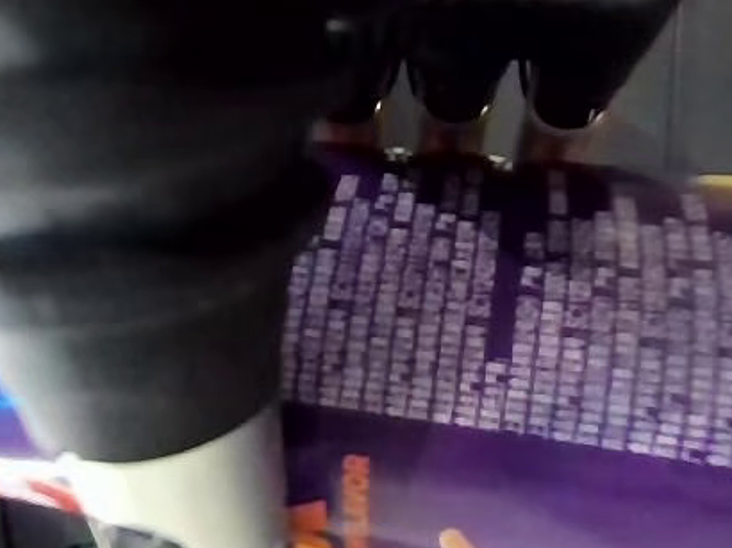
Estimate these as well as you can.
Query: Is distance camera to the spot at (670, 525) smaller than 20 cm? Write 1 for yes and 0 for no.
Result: 1
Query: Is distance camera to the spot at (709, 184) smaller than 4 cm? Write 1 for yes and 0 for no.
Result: 0
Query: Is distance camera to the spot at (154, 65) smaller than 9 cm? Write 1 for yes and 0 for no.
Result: 1
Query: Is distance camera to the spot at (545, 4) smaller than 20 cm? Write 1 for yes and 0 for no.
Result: 1
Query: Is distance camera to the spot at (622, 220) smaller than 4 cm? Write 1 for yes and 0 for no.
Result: 0
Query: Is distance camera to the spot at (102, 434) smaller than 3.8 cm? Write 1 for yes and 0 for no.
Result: 0
